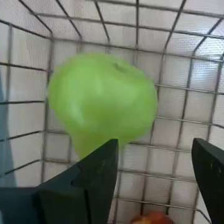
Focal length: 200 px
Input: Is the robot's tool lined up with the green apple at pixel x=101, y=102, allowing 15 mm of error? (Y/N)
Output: N
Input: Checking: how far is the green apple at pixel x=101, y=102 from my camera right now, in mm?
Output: I'd estimate 131 mm.
